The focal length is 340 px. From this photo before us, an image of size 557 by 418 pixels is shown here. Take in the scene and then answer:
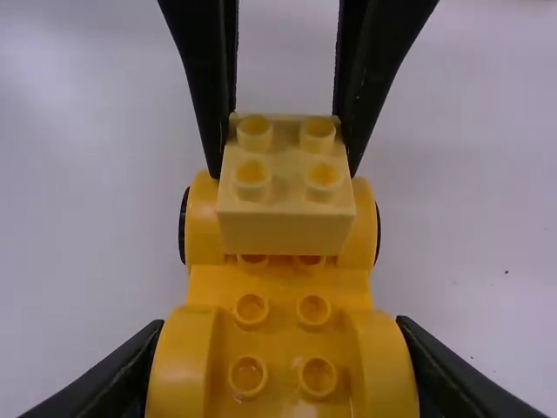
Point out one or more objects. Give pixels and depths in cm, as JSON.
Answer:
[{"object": "yellow chassis", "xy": [278, 288], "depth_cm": 9.5}]

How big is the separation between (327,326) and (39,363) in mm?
82

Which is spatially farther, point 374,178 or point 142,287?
point 374,178

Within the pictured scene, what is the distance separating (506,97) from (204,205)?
0.204 m

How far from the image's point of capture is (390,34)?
0.072 m

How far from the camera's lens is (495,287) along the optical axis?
123 millimetres

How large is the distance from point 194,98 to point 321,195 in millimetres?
38

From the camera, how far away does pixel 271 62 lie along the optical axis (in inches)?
8.18

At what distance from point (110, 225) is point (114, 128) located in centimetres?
5.8

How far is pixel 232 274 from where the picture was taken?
97 millimetres

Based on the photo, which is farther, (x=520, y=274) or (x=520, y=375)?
(x=520, y=274)

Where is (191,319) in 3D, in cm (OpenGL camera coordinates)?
(-2.1, -2.5, -8.2)

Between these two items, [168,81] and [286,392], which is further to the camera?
[168,81]

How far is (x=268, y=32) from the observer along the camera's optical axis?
232 millimetres

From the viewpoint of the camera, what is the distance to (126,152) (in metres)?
0.151

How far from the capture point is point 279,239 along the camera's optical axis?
3.41 inches

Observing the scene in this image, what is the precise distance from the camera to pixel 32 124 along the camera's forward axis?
6.20 inches

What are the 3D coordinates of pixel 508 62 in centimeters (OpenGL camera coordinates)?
(15.8, 10.4, -23.4)
